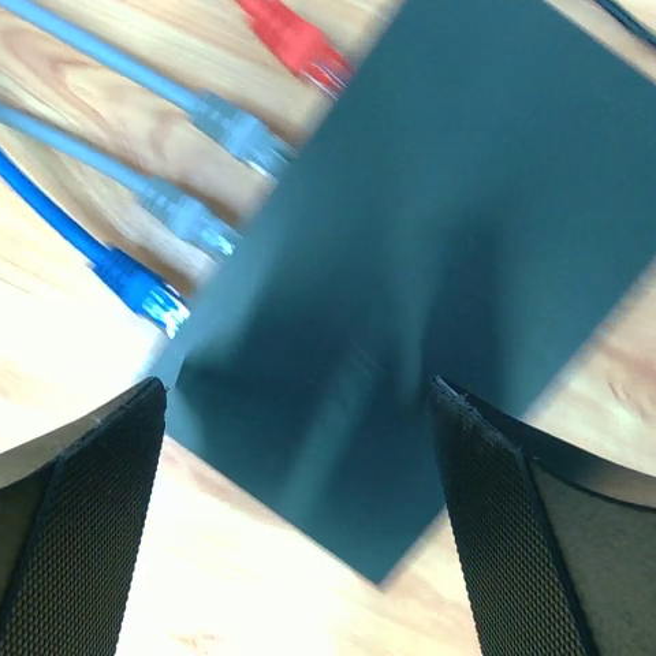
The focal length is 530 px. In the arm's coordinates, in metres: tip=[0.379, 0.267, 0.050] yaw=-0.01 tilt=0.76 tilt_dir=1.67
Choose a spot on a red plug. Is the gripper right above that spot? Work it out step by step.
Red plug: at (298, 44)
Spot straight below the gripper: (298, 393)
Gap right in the image ≈ 0.000 m
Gap up in the image ≈ 0.099 m
Image right, in the arm's axes = (cos(yaw), sin(yaw)) = (cos(-0.01), sin(-0.01)) = (1.000, -0.010)
Image up, in the arm's axes = (-sin(yaw), cos(yaw)) = (0.010, 1.000)
Move = gap right * image right + gap up * image up = 0.000 * (1.000, -0.010) + 0.099 * (0.010, 1.000) = (0.001, 0.099) m
Target = tip + move = (0.379, 0.267) + (0.001, 0.099) = (0.380, 0.366) m
Distance to move = sqrt(0.001^2 + 0.099^2) = 0.099 m
Lined up (within 0.02 m)? 0.099 >= 0.02, so no
